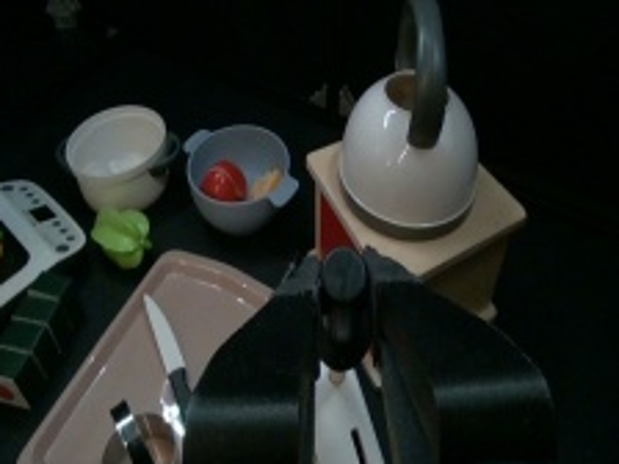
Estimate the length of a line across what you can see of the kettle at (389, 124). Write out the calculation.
True size: about 10.2 cm
Opposite edges: (343, 138), (462, 104)
Size in the image = sqrt((462 - 343)^2 + (138 - 104)^2) = 124 px
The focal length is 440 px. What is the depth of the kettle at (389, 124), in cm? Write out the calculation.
Depth = focal length * true size / size in the image = 440 * 10.2 / 124 = 36.2 cm
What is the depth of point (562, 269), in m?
0.493
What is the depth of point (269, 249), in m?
0.508
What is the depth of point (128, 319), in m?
0.438
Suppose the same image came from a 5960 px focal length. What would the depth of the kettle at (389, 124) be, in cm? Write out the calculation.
Depth = focal length * true size / size in the image = 5960 * 10.2 / 124 = 490.3 cm
